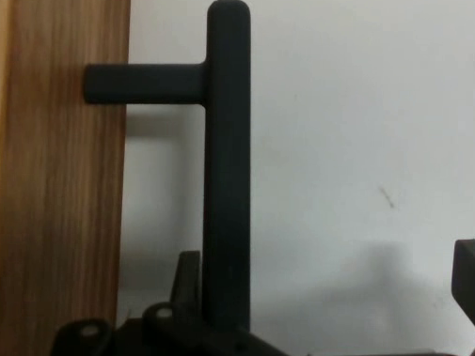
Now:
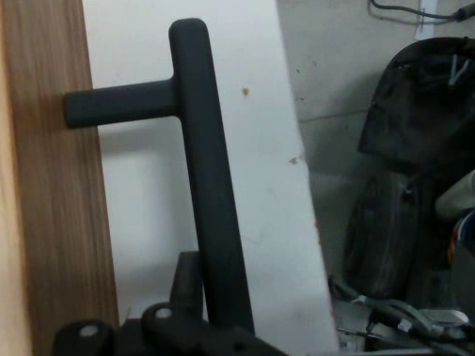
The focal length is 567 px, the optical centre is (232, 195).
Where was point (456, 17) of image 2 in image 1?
out of view
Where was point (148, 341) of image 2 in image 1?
on the gripper
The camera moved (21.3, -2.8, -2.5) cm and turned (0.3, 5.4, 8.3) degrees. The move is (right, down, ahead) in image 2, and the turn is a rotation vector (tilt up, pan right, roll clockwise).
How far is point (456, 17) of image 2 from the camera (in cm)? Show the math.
In image 1: out of view, so can't triangulate
Depth by eye ≈ 107.1 cm
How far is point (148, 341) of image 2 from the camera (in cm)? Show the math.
In image 1: it moves with the camera, so can't triangulate
Depth by eye ≈ 13.4 cm
